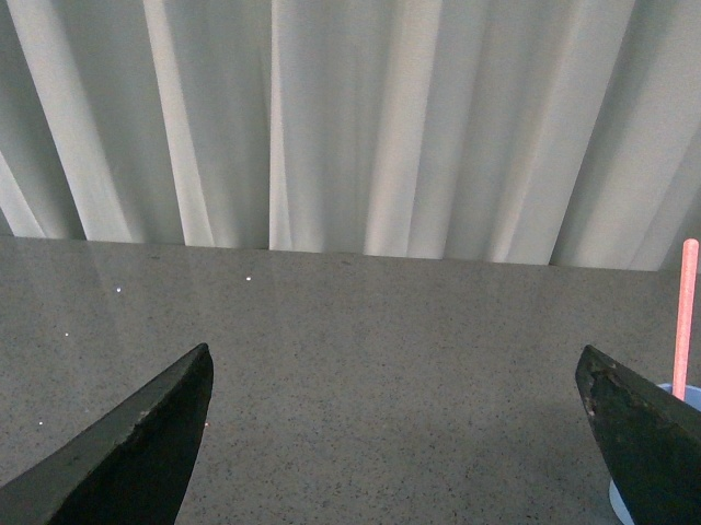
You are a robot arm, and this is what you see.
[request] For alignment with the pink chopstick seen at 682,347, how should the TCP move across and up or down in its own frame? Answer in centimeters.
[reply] right 22, then down 12
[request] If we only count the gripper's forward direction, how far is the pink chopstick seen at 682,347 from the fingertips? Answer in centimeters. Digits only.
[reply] 15
